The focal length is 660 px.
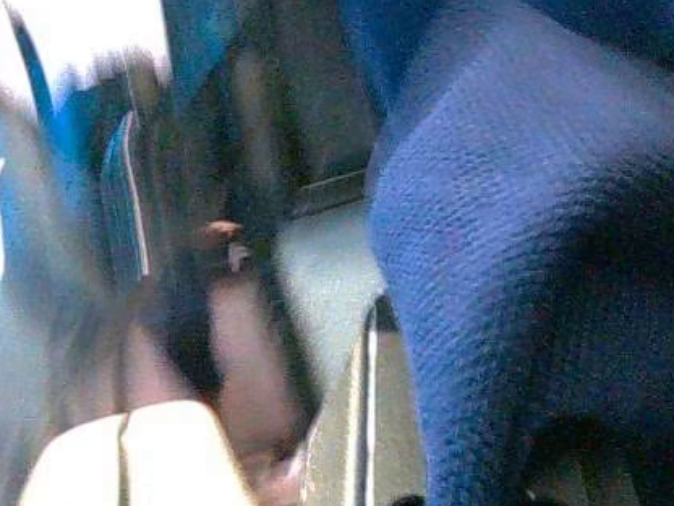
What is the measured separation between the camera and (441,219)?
0.07m

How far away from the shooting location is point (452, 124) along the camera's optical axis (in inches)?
2.85

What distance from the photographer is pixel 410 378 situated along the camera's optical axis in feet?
0.22

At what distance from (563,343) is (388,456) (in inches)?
0.77

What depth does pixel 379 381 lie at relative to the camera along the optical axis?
0.07 m

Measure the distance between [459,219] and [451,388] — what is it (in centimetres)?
1.6

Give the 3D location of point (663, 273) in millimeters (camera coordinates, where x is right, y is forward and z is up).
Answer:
(33, 64, -2)

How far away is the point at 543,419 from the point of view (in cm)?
6.0

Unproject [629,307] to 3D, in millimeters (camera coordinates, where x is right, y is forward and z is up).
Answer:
(29, 63, -5)

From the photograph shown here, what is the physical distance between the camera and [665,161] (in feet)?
0.20

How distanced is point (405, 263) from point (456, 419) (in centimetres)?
1.7

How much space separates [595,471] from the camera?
60 mm

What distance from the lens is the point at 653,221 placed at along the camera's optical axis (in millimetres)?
60

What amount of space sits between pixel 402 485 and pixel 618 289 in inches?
1.08

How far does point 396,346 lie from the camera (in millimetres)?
69

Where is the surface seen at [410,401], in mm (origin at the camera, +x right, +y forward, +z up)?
(7, 66, -15)
